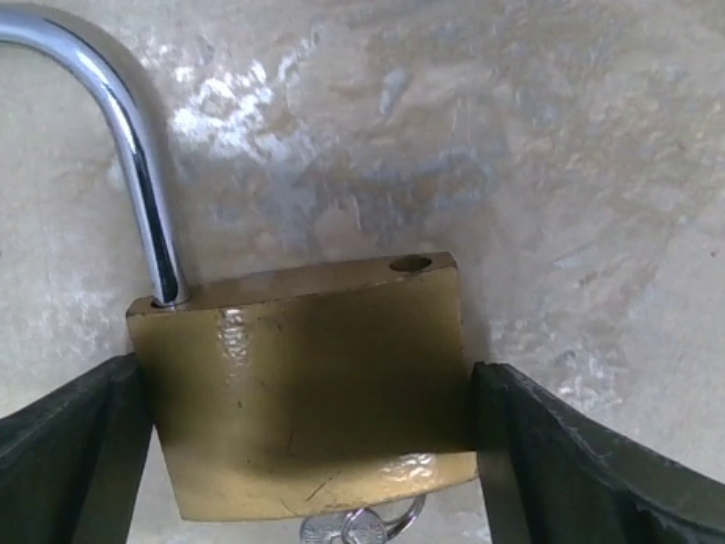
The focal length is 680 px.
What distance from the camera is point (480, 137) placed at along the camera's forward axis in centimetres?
14.0

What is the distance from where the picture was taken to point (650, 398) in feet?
0.536

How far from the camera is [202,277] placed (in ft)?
0.479

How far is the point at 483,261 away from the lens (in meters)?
0.149

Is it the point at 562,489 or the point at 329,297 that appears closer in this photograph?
the point at 562,489

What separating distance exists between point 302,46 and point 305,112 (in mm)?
13

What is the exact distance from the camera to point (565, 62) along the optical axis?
13.6cm

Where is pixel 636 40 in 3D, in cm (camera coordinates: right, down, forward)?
(5.4, -4.6, 13.5)

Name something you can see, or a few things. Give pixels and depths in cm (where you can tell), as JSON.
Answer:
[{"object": "lock", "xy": [299, 406], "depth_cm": 13.2}, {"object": "key", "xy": [356, 527]}]

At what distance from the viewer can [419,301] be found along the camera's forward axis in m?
0.132

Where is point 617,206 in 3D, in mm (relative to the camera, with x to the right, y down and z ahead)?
(55, -14, 147)

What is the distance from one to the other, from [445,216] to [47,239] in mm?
84

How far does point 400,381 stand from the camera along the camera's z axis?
5.29 inches

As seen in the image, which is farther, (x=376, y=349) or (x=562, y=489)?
(x=376, y=349)

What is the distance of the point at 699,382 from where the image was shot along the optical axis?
6.41 inches

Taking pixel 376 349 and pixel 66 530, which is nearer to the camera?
pixel 66 530

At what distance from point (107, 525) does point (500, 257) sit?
9.4cm

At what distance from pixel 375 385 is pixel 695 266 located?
78 millimetres
